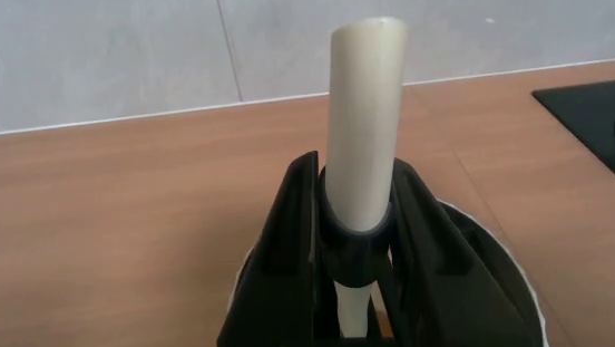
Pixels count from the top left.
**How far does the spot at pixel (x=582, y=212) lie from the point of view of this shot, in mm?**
I'd say 466 mm.

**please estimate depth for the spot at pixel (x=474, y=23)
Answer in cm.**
Looks like 63.7 cm.

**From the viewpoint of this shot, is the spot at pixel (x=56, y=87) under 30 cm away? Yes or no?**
no

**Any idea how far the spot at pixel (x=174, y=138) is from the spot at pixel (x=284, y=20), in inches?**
~10.2 in

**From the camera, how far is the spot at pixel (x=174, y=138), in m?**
The camera is 0.591 m from the spot at pixel (x=174, y=138).

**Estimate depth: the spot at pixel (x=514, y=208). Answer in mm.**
475 mm or so.

